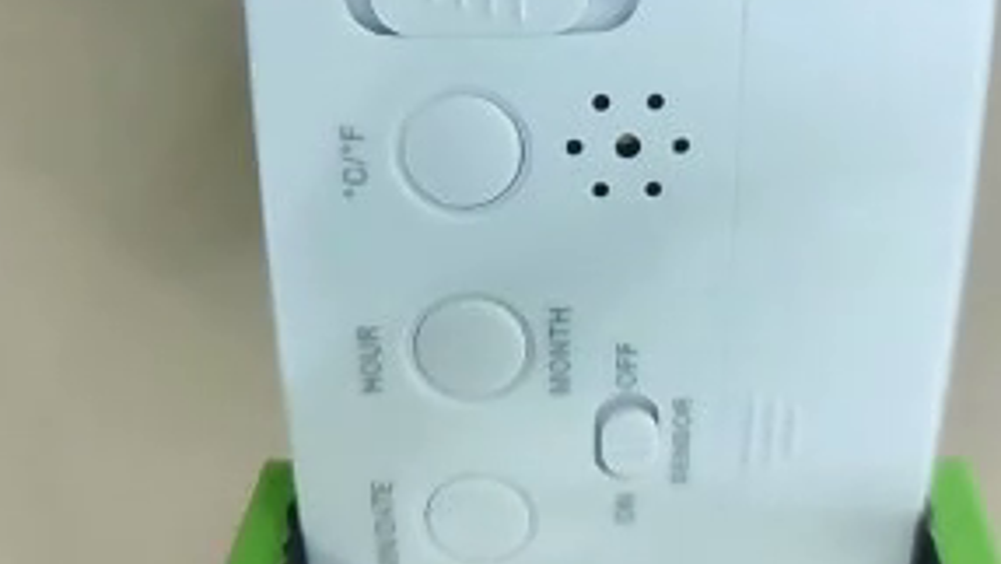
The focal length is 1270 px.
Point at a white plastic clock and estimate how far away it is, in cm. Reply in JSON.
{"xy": [621, 12], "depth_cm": 10.6}
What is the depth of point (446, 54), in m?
0.107
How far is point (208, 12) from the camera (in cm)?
19.7
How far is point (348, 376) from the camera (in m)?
0.118
